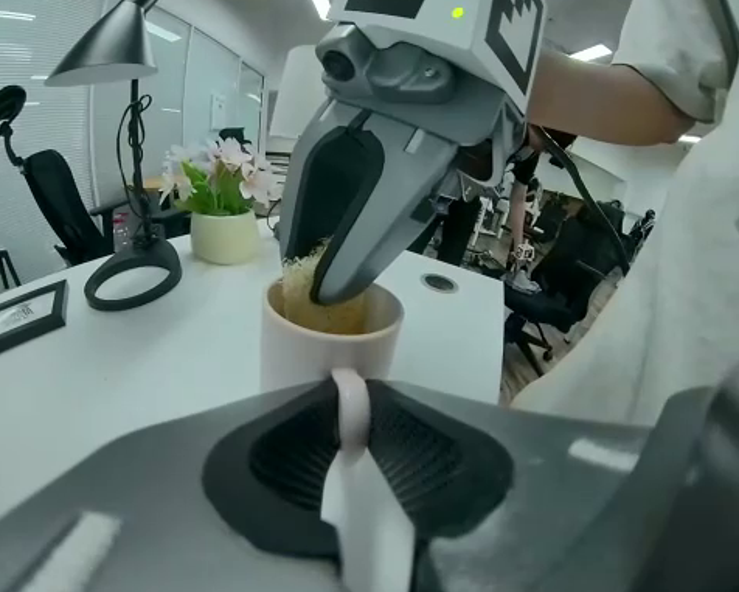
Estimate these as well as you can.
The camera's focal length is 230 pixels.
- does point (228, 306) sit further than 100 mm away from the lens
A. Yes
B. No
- A.
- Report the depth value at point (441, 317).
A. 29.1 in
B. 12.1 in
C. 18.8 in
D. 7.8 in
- B.
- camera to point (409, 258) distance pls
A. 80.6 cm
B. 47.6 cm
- B.
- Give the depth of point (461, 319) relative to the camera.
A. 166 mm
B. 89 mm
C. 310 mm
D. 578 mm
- C.
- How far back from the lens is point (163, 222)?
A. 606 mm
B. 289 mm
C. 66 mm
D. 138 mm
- A.
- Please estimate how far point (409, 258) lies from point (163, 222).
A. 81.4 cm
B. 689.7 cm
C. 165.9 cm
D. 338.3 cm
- A.
